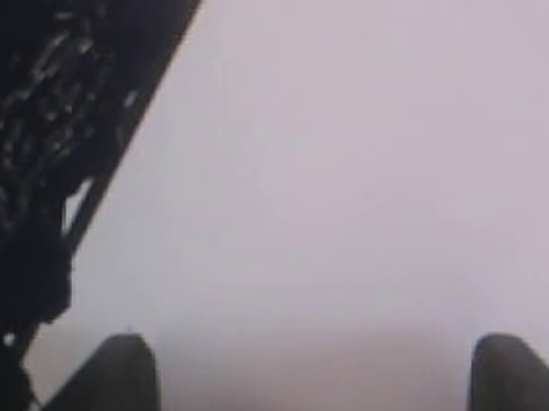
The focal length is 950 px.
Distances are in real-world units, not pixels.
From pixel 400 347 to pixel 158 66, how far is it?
0.174ft

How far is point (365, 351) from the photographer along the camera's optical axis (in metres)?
0.136

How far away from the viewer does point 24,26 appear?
133 mm

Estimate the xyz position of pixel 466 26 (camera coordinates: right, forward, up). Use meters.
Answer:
(0.028, 0.139, 0.026)

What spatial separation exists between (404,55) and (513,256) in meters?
0.033

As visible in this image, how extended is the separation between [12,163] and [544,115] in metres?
0.076

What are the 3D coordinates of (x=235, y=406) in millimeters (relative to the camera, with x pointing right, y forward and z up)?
(-5, 136, -28)

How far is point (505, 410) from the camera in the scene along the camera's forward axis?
0.330 feet

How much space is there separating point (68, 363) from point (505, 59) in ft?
0.249

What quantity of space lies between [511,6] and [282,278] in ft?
0.170

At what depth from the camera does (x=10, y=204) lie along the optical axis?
0.133 metres

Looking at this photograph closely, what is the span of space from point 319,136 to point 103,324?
0.041m

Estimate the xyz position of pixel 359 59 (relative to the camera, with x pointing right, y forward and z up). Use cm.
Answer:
(1.2, 13.8, 2.1)

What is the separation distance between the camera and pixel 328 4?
0.138m

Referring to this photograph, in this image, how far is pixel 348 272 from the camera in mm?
137

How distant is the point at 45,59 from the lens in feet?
0.435

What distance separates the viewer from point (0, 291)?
0.437 ft

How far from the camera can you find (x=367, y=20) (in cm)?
13.8
